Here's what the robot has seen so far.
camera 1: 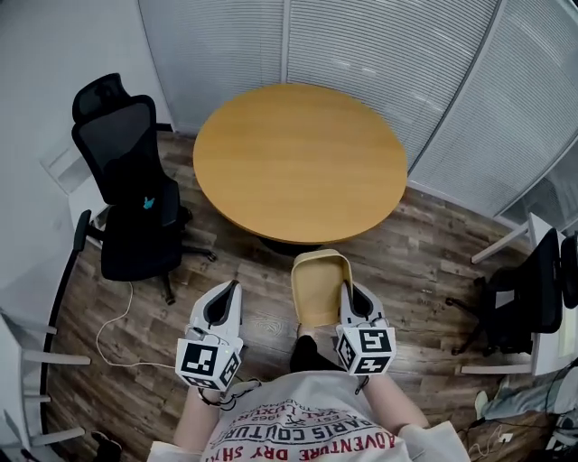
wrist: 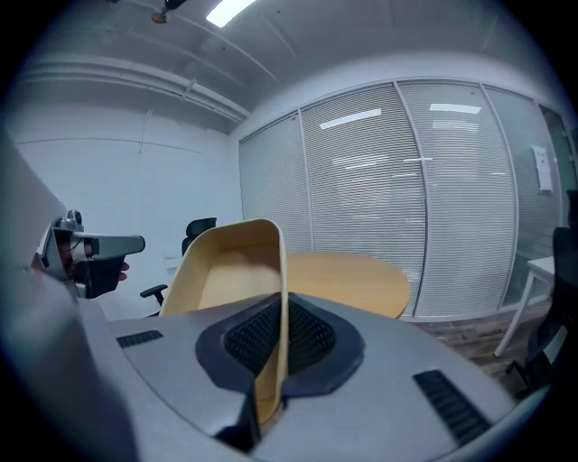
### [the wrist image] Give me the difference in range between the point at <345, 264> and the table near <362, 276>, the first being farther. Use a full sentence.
The front-to-back separation from the table near <362, 276> back to the point at <345, 264> is 200mm.

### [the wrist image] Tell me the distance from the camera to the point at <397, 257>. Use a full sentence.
Judging by eye, the point at <397, 257> is 1032mm from the camera.

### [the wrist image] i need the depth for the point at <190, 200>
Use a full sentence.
The depth of the point at <190, 200> is 1562mm.

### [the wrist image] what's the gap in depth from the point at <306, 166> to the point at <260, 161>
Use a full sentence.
Compared with the point at <306, 166>, the point at <260, 161> is farther from the lens by 348mm.

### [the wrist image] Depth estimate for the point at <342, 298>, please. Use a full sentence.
Looking through the camera, the point at <342, 298> is about 507mm away.

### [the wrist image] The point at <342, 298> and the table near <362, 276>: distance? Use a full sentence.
The actual distance between the point at <342, 298> and the table near <362, 276> is close to 246mm.

